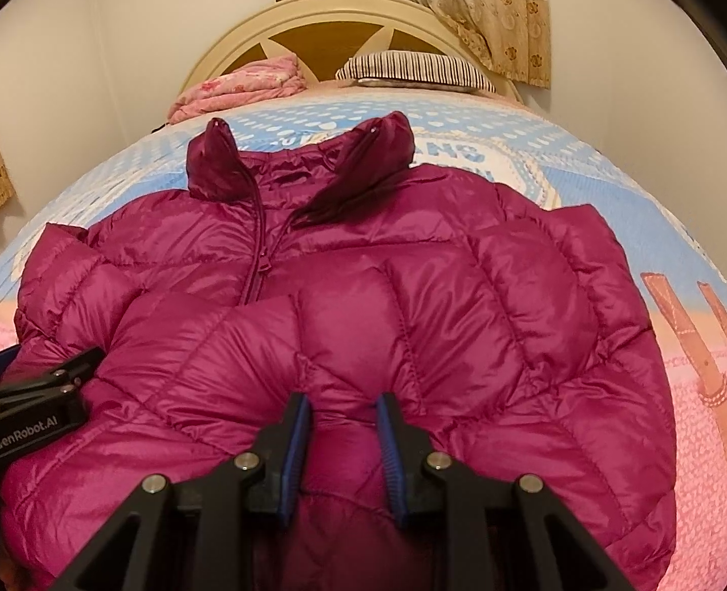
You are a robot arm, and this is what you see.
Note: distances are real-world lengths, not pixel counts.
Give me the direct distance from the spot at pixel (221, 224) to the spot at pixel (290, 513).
roughly 18.3 centimeters
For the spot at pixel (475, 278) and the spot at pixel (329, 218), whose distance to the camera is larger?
the spot at pixel (329, 218)
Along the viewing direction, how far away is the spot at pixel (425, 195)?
roughly 19.9 centimeters
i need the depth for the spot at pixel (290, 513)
roughly 6.2 centimeters
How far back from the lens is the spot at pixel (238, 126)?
roughly 58.9 centimeters
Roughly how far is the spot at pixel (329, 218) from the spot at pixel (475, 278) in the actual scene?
roughly 10.0 centimeters
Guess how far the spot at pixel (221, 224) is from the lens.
roughly 19.2 centimeters
